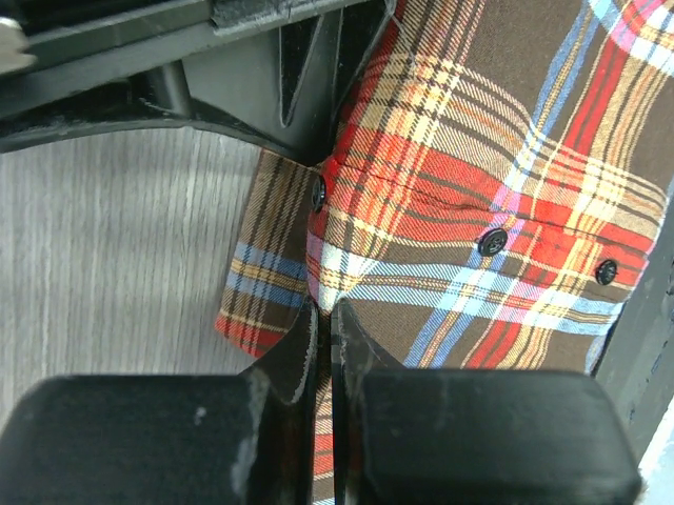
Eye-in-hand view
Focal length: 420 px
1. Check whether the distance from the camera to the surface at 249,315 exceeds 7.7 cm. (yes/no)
yes
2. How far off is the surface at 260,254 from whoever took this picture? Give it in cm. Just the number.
18
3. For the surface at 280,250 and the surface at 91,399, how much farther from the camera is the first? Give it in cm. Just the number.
15
